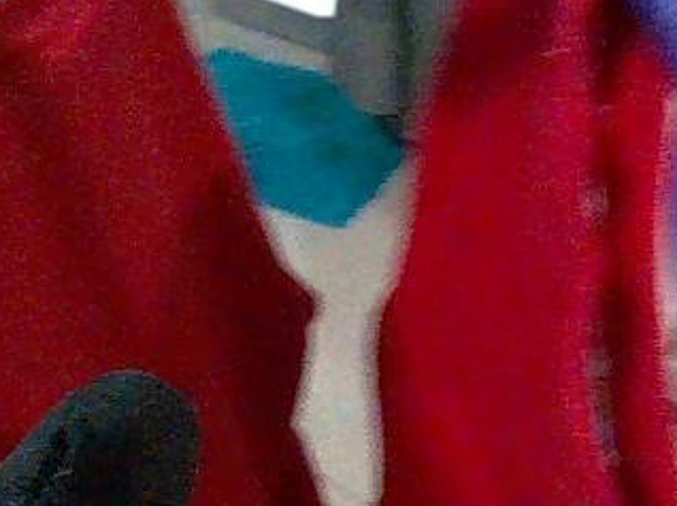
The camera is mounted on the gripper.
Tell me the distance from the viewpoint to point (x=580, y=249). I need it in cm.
14.0 centimetres
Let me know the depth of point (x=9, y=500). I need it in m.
0.072 metres
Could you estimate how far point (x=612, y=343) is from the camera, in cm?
14.0 centimetres
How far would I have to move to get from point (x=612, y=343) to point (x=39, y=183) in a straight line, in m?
0.128 metres
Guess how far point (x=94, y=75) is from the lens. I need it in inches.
8.6 inches
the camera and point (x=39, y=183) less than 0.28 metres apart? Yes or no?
Yes
